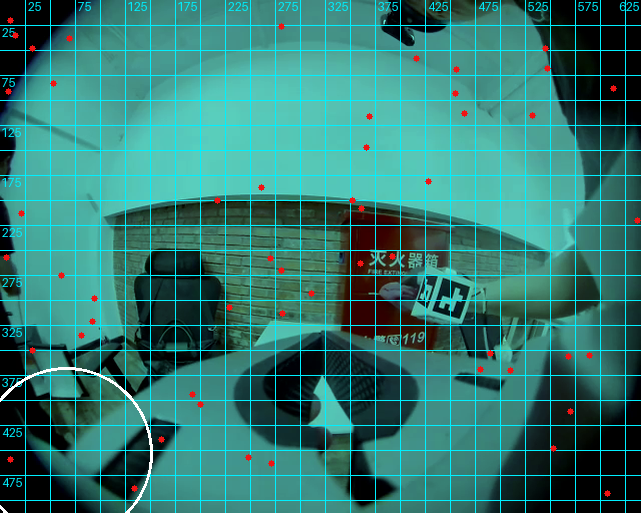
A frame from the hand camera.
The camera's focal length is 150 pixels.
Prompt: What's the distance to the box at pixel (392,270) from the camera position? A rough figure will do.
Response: Around 39 centimetres

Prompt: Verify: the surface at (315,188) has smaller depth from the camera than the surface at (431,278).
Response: Nope

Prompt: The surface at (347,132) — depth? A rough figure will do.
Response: Around 68 centimetres

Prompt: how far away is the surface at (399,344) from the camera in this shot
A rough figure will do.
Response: Around 40 centimetres

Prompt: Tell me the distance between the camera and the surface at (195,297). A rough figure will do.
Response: Around 70 centimetres

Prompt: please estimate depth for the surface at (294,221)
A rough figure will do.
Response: Around 83 centimetres

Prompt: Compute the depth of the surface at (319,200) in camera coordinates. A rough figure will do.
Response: Around 74 centimetres

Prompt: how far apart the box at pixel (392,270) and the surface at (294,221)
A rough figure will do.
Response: Around 60 centimetres

